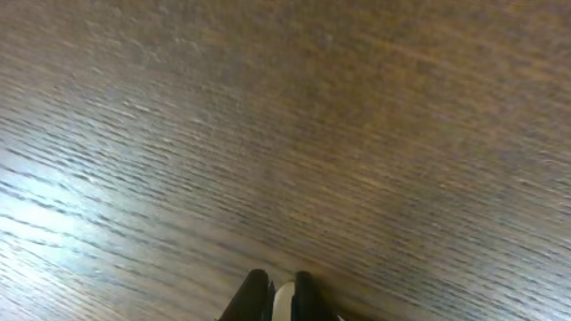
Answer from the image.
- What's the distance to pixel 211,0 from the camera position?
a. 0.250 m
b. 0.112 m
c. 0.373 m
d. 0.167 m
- b
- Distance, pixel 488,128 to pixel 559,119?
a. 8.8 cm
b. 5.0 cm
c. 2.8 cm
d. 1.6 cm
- d
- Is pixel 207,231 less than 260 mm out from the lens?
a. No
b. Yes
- b
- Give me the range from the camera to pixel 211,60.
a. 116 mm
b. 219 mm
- a
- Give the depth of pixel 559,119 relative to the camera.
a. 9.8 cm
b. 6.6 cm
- a
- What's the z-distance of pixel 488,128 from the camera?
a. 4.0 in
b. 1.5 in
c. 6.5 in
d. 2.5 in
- a
